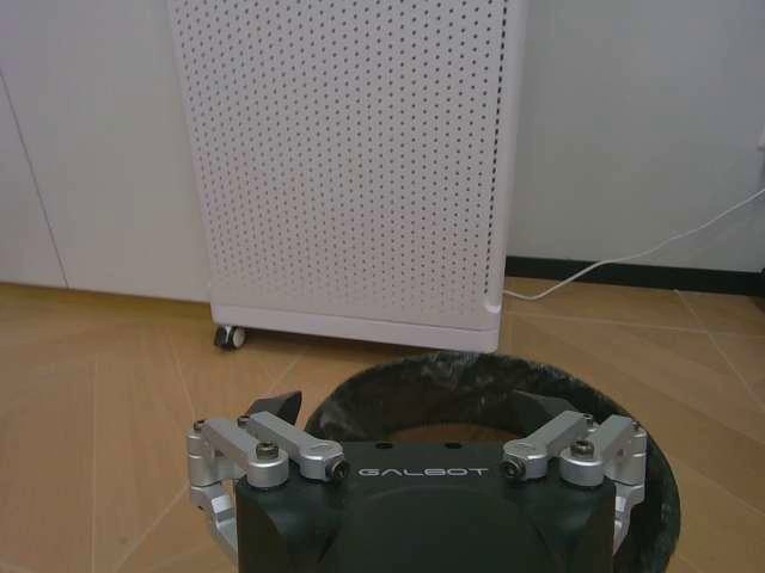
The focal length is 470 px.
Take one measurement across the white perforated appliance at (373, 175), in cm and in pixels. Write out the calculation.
Actual size ≈ 53.7 cm
Endpoints: (196, 175), (512, 175)
Size in the image = 512 - 196 = 316 px
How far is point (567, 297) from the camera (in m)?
1.16
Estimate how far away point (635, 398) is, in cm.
78.4
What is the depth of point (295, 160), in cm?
76.8
